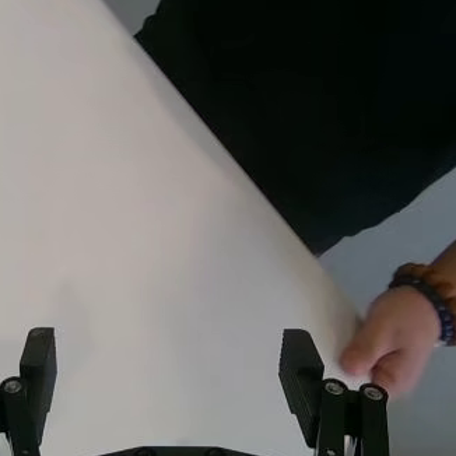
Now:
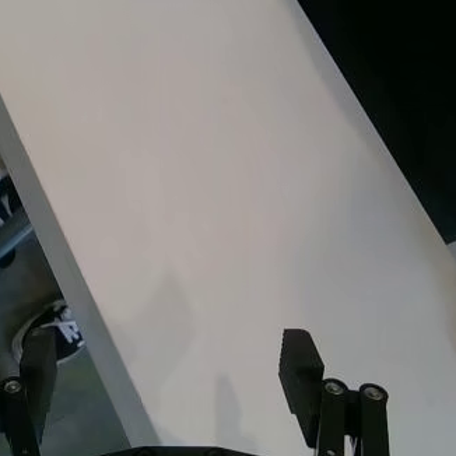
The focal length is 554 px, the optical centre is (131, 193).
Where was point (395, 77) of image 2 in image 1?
[244, 107]
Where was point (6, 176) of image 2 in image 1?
out of view
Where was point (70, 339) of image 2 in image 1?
out of view
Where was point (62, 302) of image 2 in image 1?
out of view
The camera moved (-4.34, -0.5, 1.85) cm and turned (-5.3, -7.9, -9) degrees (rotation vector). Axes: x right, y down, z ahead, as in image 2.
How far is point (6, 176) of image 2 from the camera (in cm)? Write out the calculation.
Match in image 1: out of view, so can't triangulate
Estimated depth ≈ 106.9 cm
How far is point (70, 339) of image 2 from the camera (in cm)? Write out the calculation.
Match in image 1: out of view, so can't triangulate
Estimated depth ≈ 106.2 cm
